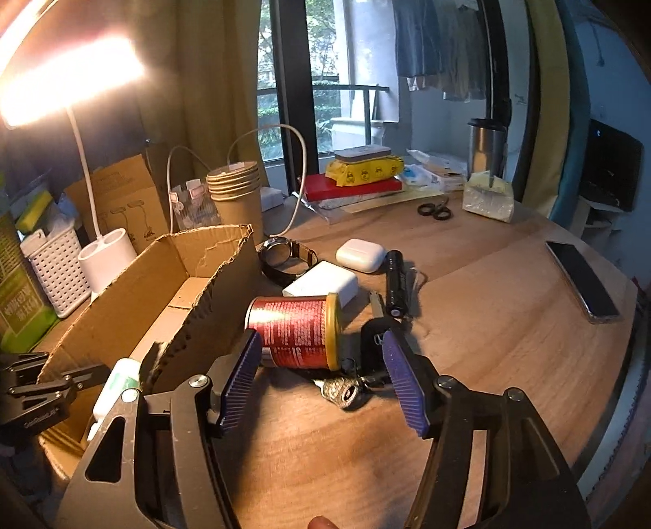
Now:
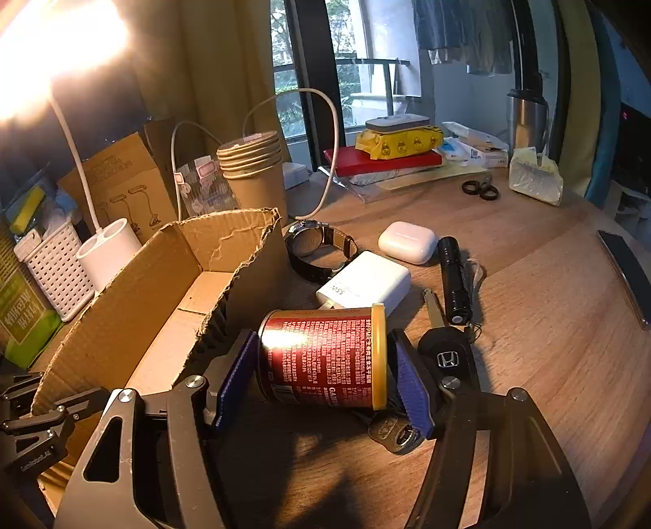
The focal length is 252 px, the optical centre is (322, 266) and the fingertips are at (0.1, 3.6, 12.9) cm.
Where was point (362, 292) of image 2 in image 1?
[317, 290]
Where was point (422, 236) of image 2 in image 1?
[372, 250]
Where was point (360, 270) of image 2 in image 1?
[317, 275]
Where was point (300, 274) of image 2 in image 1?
[270, 278]
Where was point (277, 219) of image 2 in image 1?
[251, 233]
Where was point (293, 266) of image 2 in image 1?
[264, 272]
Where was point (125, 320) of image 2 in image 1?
[125, 311]
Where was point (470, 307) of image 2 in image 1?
[406, 303]
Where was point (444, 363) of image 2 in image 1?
[379, 342]
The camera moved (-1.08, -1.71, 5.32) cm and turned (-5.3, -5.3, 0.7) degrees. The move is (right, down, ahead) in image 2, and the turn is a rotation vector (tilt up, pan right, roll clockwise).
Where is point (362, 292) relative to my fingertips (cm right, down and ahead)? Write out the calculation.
Same point in image 1: (317, 290)
Lens distortion: small
Corrected for the turn = (317, 290) rotated by (5.3, 5.3, -0.7) degrees = (340, 267)
Shift in y = 267 - 292 = -25 px
Pixels from centre = 267 - 266 = 1 px
Depth = (focal length * move down - pixels from centre * move ahead) / shift = (252 * (-1.71) - 1 * 5.32) / (-25) = (-430.92 - 5.32) / (-25) = -436.24 / (-25) = 17.4 cm
Right of the camera = (x - centre x) * depth / focal length = (362 - 322) * 17.4 / 252 = 2.8 cm
Down from the camera = (y - centre y) * depth / focal length = (292 - 266) * 17.4 / 252 = 1.8 cm
Offset = (right, down, depth) - fingertips = (2.8, 1.8, 17.4) - (0.1, 3.6, 12.9) = (2.7, -1.8, 4.5) cm
If I closed now, would that point be between the fingertips? no
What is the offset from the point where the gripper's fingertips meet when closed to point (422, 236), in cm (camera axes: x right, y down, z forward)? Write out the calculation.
Same point in image 1: (372, 250)
Lens distortion: too large to triangulate
Estimated depth ~ 21.3 cm
Right of the camera ~ 9.1 cm
Down from the camera ~ -2.7 cm
Offset = (right, down, depth) - fingertips = (9.1, -2.7, 21.3) - (0.1, 3.6, 12.9) = (9.0, -6.3, 8.4) cm
If I closed now, would that point be between the fingertips? no
